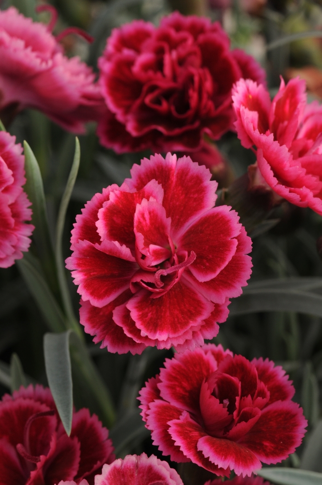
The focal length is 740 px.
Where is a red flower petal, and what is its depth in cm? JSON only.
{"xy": [177, 187], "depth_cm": 17.0}
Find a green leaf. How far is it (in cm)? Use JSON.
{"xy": [59, 241], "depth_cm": 20.9}
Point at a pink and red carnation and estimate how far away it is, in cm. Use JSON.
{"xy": [158, 258], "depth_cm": 16.6}
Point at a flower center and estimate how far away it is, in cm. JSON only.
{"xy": [173, 269], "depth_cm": 15.7}
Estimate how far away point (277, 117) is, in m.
0.188
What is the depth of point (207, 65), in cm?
24.0
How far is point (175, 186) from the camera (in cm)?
17.0
